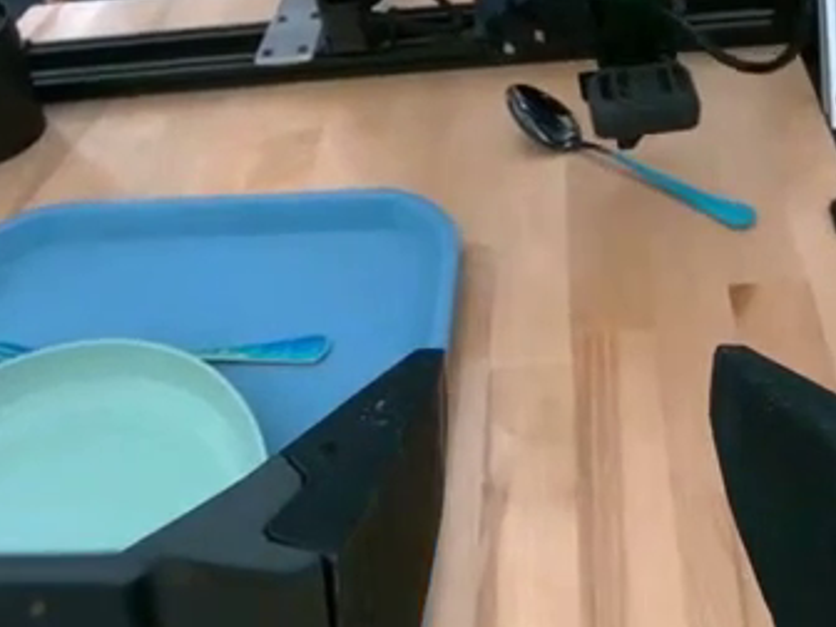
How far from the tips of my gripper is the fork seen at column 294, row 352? 39.0 centimeters
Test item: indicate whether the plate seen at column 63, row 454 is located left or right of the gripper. left
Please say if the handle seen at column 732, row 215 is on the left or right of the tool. right
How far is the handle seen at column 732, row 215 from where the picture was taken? 51.1 centimeters
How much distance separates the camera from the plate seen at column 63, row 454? 43.9 centimeters
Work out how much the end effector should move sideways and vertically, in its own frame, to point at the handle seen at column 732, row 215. 13.3 centimeters right, then 9.7 centimeters down
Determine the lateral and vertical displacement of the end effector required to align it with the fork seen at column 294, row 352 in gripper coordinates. 13.5 centimeters left, then 16.2 centimeters down
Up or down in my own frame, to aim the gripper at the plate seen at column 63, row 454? down
